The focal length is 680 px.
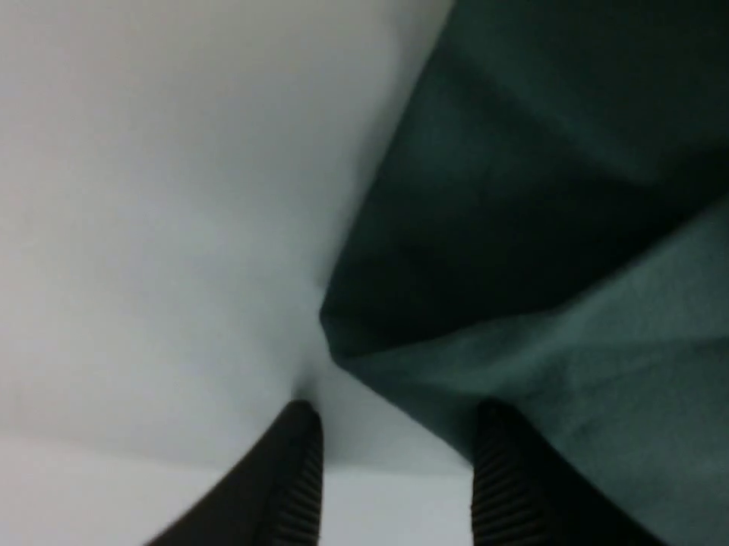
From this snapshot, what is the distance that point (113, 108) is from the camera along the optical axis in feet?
0.358

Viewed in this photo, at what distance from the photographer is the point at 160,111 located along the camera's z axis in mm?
109

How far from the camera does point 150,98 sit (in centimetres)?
10.8

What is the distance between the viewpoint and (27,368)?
12.2 centimetres

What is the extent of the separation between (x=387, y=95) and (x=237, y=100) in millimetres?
24

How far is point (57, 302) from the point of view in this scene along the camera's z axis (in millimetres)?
119

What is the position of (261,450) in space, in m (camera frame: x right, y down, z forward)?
(-0.014, 0.025, 0.096)

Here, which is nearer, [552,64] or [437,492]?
[552,64]

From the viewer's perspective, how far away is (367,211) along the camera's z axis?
11.3 cm

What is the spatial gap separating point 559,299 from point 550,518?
0.039 m

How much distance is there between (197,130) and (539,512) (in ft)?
0.249

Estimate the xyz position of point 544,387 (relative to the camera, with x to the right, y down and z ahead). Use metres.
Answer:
(0.031, 0.020, 0.116)

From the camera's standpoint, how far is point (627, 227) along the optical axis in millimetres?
108

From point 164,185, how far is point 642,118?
0.076 m

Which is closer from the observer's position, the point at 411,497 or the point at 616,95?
the point at 616,95

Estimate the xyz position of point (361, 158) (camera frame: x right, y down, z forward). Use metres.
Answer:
(0.000, -0.019, 0.113)

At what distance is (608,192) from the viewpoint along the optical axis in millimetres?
108

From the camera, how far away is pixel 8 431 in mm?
126

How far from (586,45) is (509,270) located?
3.6 centimetres

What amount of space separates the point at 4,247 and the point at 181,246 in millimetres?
28
